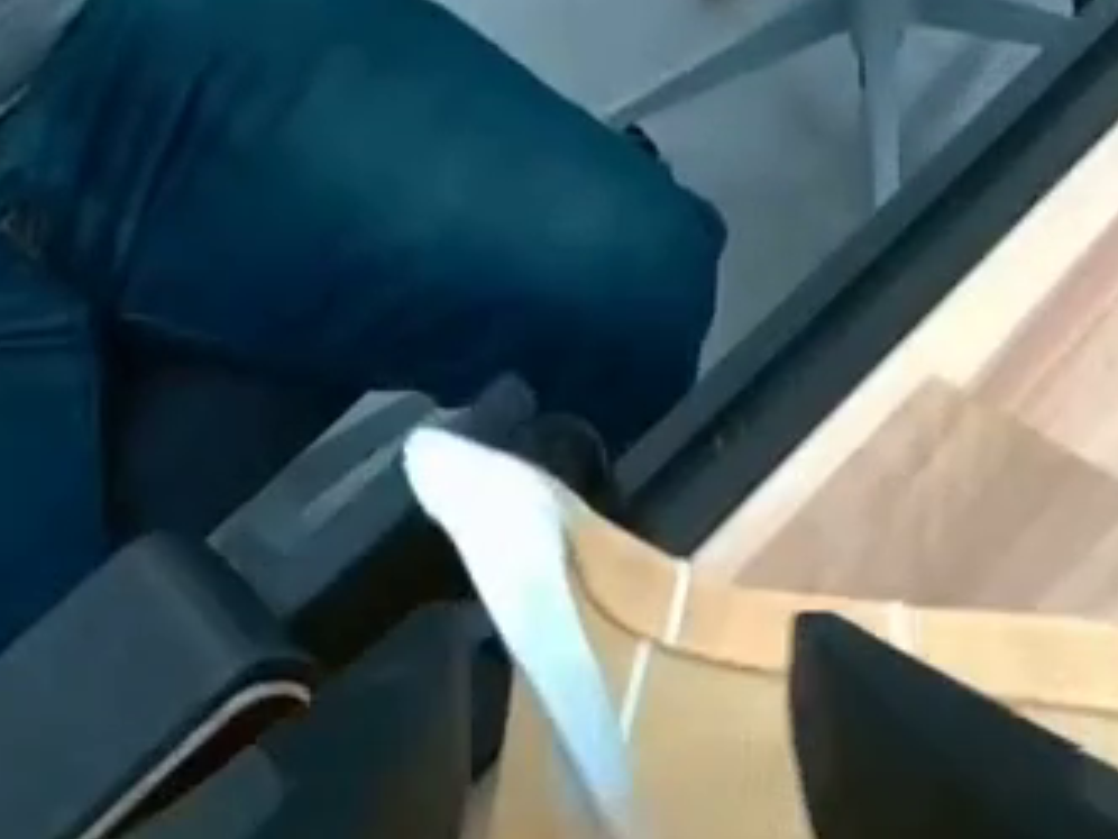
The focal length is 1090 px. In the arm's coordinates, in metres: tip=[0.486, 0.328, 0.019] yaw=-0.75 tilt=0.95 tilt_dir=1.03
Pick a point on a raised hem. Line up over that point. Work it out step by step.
Raised hem: at (543, 648)
Where the gripper would land: (683, 738)
Offset right in the image ≈ -0.011 m
Offset up in the image ≈ 0.005 m
Image right, in the arm's axes = (cos(yaw), sin(yaw)) = (cos(-0.75), sin(-0.75)) = (0.732, -0.682)
Image up, in the arm's axes = (-sin(yaw), cos(yaw)) = (0.682, 0.732)
Move = offset right * image right + offset up * image up = -0.011 * (0.732, -0.682) + 0.005 * (0.682, 0.732) = (-0.005, 0.011) m
Goal = tip + move = (0.486, 0.328) + (-0.005, 0.011) = (0.481, 0.339) m
Length of the move = sqrt((-0.005)^2 + 0.011^2) = 0.012 m
Lined up already (within 0.02 m)? 0.012 < 0.02, so yes
